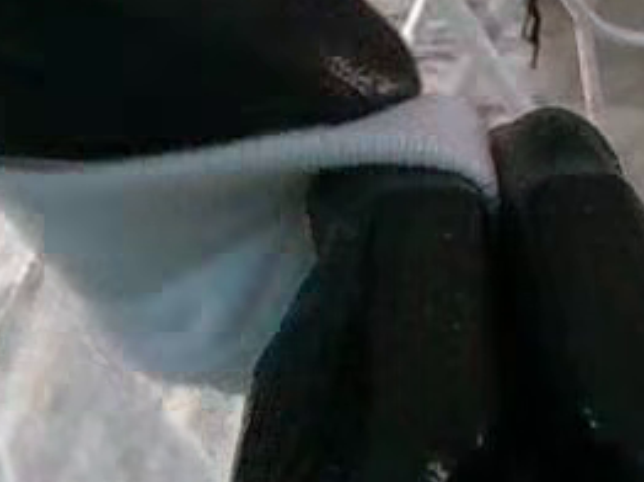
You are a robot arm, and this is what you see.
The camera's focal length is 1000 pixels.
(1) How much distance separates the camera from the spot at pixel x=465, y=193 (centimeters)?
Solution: It's roughly 7.4 cm from the lens.
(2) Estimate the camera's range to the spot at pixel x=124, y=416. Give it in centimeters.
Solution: Maybe 106.0 cm.
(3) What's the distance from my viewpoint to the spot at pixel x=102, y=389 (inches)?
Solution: 42.7 in, roughly.
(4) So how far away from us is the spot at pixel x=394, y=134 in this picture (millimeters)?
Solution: 80 mm or so.
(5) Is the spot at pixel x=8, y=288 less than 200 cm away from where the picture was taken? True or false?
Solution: True
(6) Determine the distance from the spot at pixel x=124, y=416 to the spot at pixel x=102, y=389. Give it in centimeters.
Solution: My estimate is 4.4 cm.
